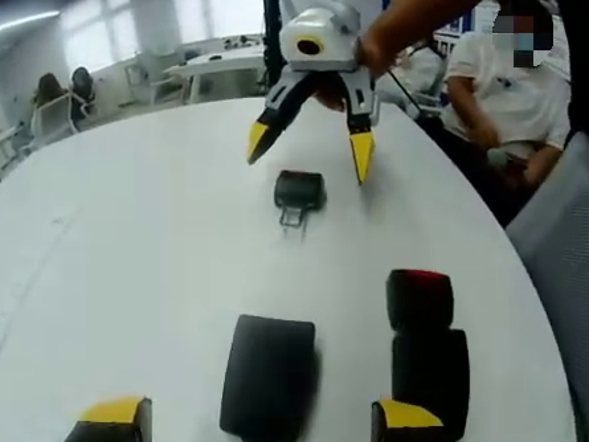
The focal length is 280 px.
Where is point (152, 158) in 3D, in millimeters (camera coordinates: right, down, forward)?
(-228, -112, 417)

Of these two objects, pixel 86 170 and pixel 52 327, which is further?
pixel 86 170

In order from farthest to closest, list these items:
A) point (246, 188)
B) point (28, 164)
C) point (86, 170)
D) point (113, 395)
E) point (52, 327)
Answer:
point (28, 164) → point (86, 170) → point (246, 188) → point (52, 327) → point (113, 395)

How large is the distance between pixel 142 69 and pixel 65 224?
13.075 ft

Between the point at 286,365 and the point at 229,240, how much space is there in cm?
14.4

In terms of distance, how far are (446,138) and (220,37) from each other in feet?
12.172

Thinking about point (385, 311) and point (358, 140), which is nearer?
point (385, 311)

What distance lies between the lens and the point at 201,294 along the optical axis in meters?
0.209

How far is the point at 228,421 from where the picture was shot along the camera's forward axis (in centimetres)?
12.0

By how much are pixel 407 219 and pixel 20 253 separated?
48.8cm

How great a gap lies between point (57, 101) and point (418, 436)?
3111mm

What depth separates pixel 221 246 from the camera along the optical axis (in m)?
0.251

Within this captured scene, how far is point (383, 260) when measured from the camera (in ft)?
0.800

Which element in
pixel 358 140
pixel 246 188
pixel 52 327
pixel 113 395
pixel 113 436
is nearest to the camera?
pixel 113 436

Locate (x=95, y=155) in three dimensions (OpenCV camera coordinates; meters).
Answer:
(-0.398, -0.155, 0.467)

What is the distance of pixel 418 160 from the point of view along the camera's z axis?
1.337ft

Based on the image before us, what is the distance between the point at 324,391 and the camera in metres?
0.153

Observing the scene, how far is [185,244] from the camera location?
0.831 feet

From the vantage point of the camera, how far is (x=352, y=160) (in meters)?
0.388

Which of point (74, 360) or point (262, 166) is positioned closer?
point (74, 360)

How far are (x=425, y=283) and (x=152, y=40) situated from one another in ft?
14.225

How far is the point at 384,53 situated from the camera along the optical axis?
0.281m

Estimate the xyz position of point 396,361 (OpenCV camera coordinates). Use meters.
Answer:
(0.069, 0.087, 0.157)
